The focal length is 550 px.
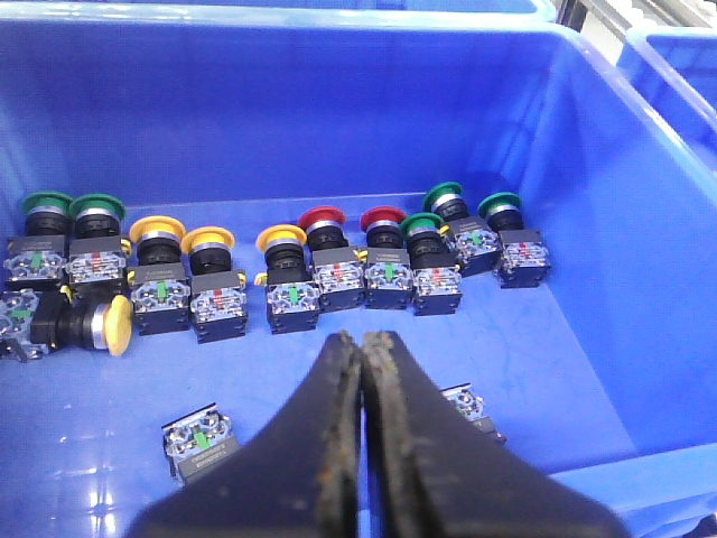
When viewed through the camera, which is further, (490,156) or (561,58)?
(490,156)

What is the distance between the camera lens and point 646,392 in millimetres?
355

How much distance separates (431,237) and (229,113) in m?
0.18

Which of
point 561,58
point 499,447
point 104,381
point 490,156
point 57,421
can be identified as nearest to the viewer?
point 499,447

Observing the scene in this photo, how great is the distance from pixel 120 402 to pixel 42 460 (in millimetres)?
49

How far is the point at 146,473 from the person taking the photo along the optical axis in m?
0.32

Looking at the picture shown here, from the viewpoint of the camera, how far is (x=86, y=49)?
341 millimetres

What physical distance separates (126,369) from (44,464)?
68 millimetres

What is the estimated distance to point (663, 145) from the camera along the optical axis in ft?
1.08

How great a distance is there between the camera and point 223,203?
0.46m

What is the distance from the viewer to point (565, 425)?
374mm

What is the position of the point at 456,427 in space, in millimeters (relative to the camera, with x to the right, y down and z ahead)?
(13, 25, 76)

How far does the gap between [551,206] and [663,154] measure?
11.8cm

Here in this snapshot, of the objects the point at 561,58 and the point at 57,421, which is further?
the point at 561,58

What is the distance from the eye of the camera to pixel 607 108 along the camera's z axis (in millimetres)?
370

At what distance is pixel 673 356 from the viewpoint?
330mm

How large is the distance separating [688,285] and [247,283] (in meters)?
0.29

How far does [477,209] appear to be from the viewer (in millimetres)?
474

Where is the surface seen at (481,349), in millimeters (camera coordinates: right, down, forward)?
(90, 78, 406)

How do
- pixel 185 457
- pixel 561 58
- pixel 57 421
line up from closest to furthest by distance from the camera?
pixel 185 457, pixel 57 421, pixel 561 58

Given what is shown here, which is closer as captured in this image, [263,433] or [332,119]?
[263,433]

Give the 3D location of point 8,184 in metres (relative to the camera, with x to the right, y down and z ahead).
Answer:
(-0.244, -0.042, 0.386)

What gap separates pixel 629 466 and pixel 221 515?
0.20 metres
